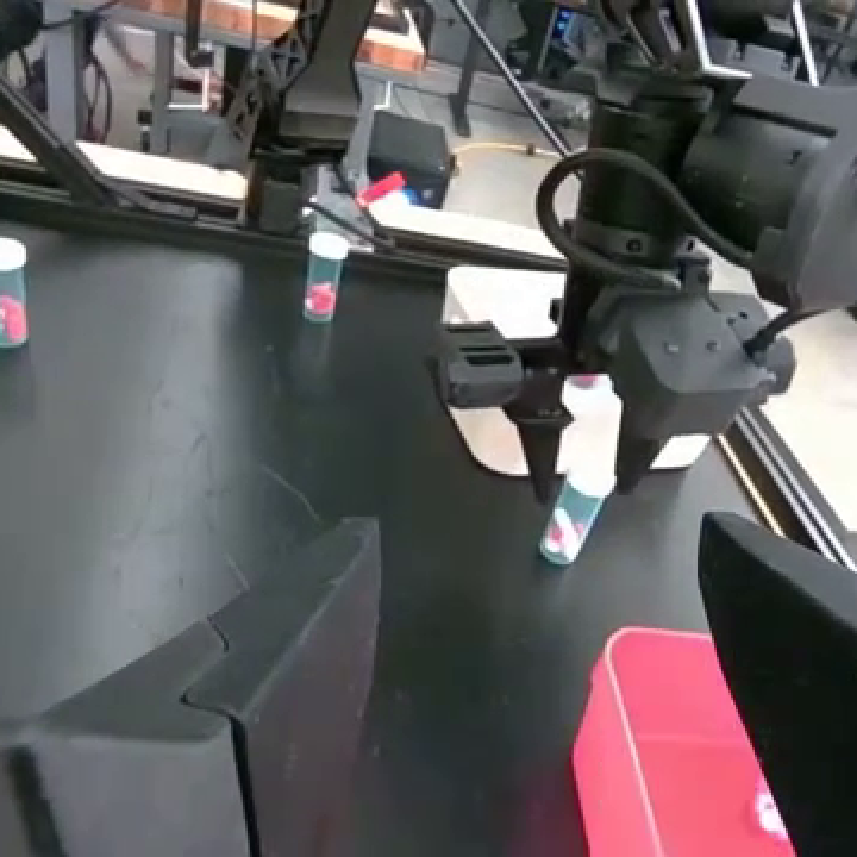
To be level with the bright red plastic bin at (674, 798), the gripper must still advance 16.5 cm.
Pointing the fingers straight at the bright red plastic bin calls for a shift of 7.3 cm to the right and 22.0 cm down.
